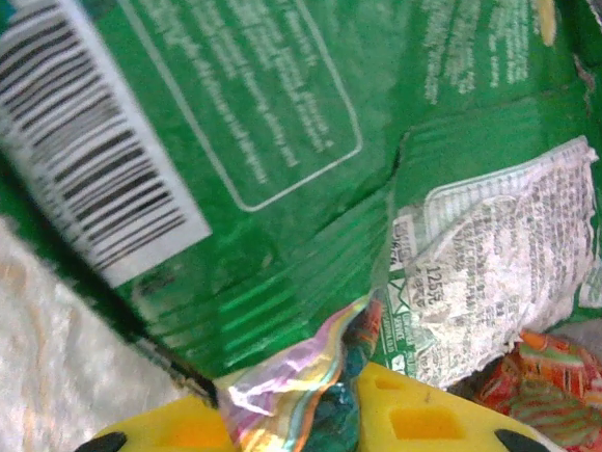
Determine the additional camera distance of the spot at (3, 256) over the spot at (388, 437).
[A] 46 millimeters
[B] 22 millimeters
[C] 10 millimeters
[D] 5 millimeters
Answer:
A
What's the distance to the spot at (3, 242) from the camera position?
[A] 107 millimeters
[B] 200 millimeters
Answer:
A
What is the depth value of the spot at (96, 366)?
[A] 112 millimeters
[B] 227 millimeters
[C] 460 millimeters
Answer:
A
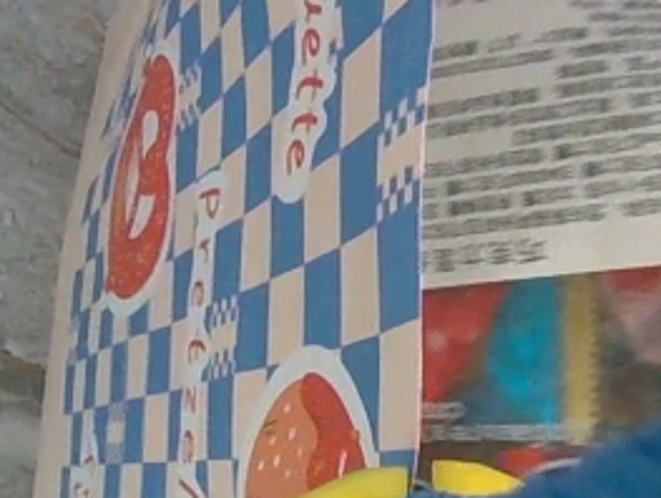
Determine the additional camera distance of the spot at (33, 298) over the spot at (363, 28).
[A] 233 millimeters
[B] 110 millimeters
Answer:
A
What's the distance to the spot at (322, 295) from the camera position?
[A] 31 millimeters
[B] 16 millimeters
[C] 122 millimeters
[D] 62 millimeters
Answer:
C
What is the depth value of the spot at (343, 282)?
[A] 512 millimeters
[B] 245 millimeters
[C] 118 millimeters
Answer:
C
